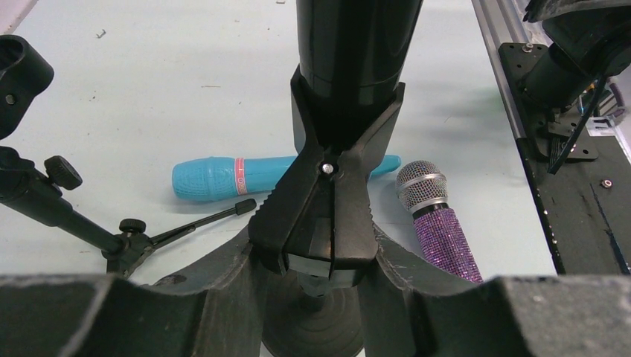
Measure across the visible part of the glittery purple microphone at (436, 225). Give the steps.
Physical size ≈ 3.9 cm
Edges: (416, 233), (456, 218)
Size in the image = √((456 - 416)² + (233 - 218)²) = 43 px
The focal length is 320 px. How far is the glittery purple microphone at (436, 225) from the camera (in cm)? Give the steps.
Depth = focal length · physical size / size in the image = 320 · 3.9 / 43 = 29.0 cm
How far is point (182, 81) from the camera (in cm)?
42.8
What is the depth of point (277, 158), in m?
0.34
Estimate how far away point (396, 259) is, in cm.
8.9
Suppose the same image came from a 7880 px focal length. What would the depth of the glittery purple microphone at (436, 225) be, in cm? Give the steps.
Depth = focal length · physical size / size in the image = 7880 · 3.9 / 43 = 714.7 cm
